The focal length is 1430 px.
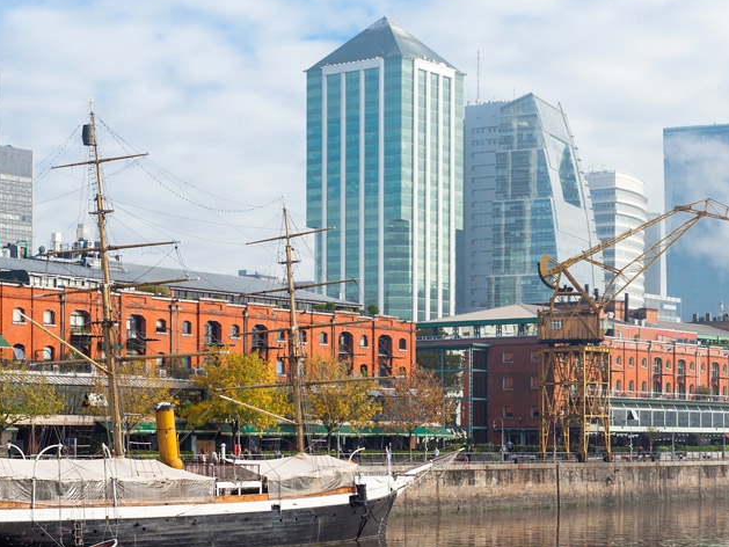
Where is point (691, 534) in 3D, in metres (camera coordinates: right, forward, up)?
(18.05, 81.37, -14.55)

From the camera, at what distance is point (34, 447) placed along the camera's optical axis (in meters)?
76.8

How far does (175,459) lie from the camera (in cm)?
6763

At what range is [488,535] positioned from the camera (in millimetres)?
77773

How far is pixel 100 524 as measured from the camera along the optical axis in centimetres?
5747

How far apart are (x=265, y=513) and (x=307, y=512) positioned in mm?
2918

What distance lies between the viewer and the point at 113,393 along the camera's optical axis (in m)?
69.1

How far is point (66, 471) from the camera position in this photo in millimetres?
57382

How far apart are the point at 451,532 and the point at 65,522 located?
29.4 metres

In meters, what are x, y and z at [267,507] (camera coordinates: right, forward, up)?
(-4.44, 65.09, -10.69)

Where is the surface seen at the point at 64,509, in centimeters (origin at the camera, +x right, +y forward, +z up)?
(-1197, 5612, -943)

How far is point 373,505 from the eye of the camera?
7218 cm

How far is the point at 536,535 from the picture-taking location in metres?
79.0

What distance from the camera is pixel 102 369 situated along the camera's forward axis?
72840 millimetres
